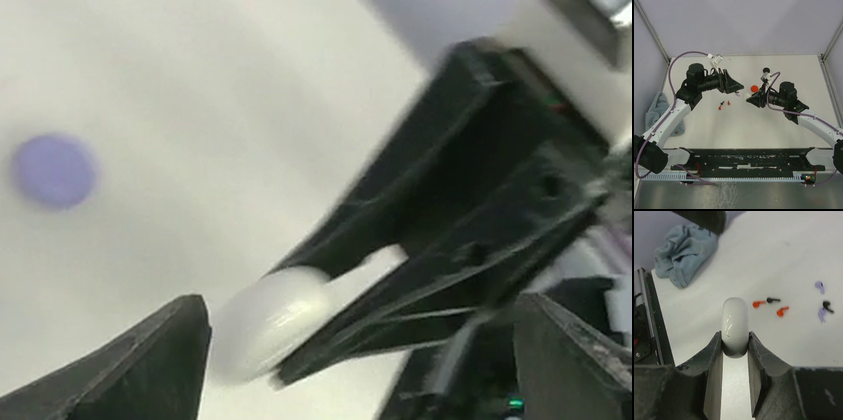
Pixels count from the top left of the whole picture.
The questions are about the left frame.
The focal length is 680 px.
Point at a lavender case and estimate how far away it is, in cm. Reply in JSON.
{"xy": [54, 169], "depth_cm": 42.6}
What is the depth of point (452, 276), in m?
0.22
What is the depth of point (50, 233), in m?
0.42
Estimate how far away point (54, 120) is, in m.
0.45
